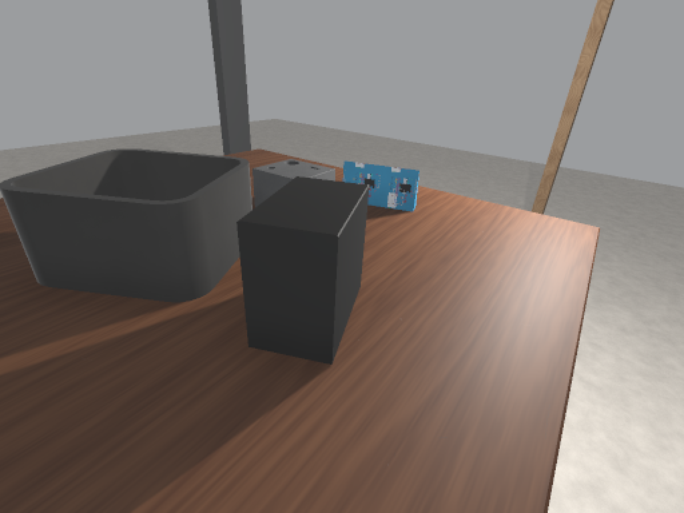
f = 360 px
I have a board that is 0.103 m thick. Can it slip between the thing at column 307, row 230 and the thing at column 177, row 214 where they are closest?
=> no
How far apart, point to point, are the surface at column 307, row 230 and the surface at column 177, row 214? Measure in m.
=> 0.124 m
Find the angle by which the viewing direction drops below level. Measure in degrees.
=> 28°
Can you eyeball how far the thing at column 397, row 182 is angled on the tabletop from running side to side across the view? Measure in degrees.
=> 18°
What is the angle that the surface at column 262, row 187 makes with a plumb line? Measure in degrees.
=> 0°
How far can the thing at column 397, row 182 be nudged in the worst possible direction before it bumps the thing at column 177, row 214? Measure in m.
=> 0.170 m
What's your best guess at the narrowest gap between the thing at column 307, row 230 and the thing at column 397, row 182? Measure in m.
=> 0.224 m
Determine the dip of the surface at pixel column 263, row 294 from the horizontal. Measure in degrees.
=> 90°
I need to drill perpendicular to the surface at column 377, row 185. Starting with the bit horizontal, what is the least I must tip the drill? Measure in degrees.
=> 0°
